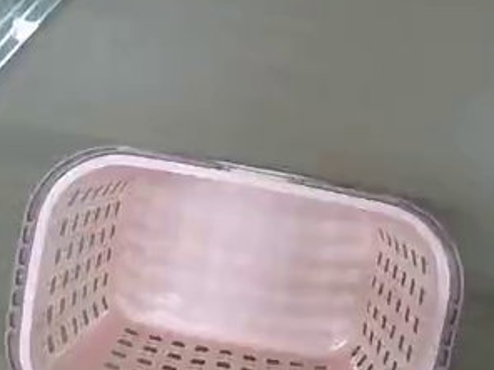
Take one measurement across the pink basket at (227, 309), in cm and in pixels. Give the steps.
True span ≈ 29.7 cm
Edge pixels: (17, 270), (449, 349)
Span in pixels = √((449 − 17)² + (349 − 270)²) = 439 px
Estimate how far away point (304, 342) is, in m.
0.61
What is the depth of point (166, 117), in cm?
59.7
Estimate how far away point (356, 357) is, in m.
0.58
